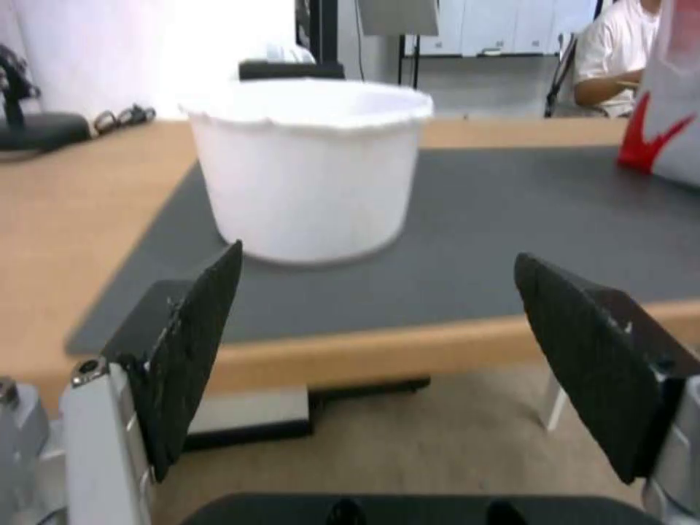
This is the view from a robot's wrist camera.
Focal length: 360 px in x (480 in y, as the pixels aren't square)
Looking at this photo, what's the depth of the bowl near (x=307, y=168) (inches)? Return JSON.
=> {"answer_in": 10.7}
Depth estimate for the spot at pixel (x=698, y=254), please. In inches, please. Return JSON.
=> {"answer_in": 14.3}
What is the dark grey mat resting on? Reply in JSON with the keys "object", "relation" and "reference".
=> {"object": "dark grey mat", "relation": "on", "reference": "wooden table"}
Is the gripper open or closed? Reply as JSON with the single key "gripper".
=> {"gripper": "open"}
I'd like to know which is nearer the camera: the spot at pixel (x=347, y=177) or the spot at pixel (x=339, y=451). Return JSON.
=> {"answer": "spot at pixel (x=347, y=177)"}
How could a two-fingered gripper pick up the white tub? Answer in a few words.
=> Pinch its rim from above
